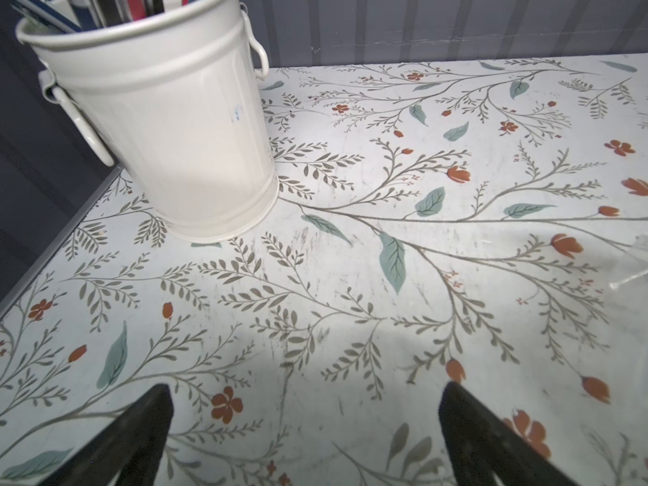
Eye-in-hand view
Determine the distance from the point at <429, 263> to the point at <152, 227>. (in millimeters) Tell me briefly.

About 190 mm apart.

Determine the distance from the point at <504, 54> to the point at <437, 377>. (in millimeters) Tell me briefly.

About 376 mm apart.

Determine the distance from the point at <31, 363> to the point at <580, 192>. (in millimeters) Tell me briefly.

About 343 mm apart.

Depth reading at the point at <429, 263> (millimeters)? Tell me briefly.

Roughly 164 mm.

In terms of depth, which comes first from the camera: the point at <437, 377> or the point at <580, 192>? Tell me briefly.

The point at <437, 377>, I think.

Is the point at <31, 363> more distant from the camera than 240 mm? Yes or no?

no

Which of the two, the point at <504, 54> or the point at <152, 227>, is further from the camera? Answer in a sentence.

It's the point at <504, 54>.

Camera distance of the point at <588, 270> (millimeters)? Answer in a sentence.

It's 157 mm away.

